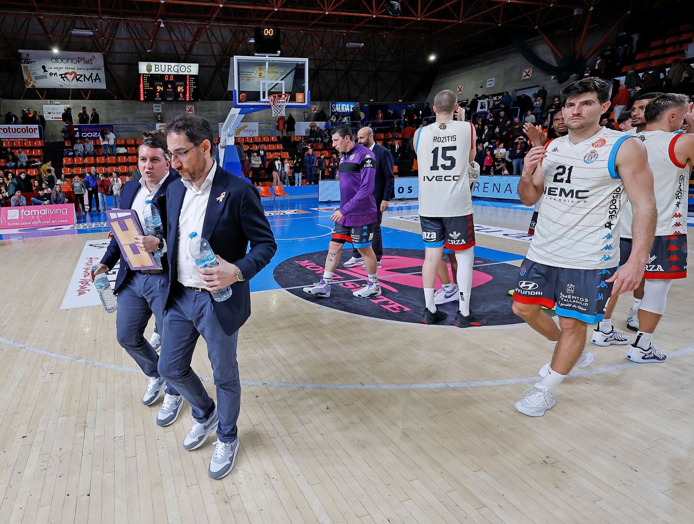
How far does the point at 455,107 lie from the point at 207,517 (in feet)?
13.0

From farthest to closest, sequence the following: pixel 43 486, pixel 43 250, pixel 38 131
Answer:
1. pixel 38 131
2. pixel 43 250
3. pixel 43 486

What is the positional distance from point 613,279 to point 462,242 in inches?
79.5

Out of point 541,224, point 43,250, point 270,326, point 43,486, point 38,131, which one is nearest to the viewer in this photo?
point 43,486

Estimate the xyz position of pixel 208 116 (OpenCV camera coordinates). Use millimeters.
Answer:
(-7805, -8161, 26422)

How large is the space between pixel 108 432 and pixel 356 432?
63.5 inches

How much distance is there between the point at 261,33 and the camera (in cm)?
1420

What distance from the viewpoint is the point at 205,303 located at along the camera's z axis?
2520mm

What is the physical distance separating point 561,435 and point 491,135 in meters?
18.5

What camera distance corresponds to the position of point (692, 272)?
6809 mm

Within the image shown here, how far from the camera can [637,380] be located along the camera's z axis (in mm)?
3668

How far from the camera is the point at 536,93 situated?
21484 mm

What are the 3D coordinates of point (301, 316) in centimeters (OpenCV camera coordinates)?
(-51, 61, 527)

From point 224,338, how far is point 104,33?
2569cm

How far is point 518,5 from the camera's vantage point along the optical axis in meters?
20.4

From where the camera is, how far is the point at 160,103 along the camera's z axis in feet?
83.5

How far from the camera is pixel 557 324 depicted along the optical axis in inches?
199

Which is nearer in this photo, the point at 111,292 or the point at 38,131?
the point at 111,292

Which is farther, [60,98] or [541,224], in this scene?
[60,98]

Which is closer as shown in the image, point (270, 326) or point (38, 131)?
point (270, 326)

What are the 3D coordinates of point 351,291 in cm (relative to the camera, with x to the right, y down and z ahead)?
(6, 39, 618)

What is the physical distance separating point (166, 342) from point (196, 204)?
2.63 feet

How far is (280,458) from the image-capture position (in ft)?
9.15
